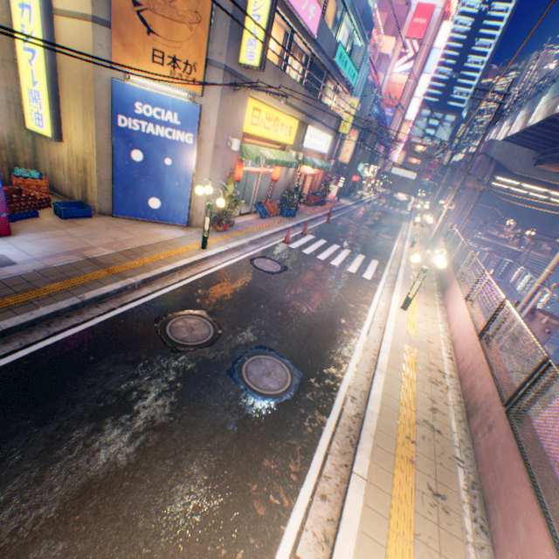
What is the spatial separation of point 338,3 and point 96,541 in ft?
73.4

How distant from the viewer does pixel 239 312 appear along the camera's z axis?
299 inches

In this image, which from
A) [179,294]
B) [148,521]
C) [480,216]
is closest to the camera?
[148,521]

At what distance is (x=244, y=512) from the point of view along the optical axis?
366 cm

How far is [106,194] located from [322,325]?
901cm

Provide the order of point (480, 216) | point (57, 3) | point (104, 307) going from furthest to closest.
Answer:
point (480, 216) → point (57, 3) → point (104, 307)

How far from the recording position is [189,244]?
10.2m

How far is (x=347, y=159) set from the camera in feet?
99.8

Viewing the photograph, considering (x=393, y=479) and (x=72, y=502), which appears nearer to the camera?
(x=72, y=502)

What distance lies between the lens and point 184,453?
4098 mm

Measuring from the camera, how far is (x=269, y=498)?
3.87 metres

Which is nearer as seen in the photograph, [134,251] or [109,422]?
[109,422]

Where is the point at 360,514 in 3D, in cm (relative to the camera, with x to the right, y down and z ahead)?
(110, 318, 379)

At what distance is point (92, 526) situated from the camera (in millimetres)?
3176

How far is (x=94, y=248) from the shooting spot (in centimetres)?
818

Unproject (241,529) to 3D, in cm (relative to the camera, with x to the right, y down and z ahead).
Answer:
(-47, 312, 349)

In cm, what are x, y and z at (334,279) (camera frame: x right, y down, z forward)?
(219, 2, 1122)

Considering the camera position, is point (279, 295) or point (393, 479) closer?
point (393, 479)

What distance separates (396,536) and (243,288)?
6.52 metres

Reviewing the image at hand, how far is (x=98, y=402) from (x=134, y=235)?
21.7 feet

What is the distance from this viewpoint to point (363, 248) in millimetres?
16516

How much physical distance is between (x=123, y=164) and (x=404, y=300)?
35.6 ft

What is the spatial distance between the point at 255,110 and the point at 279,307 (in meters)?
8.99
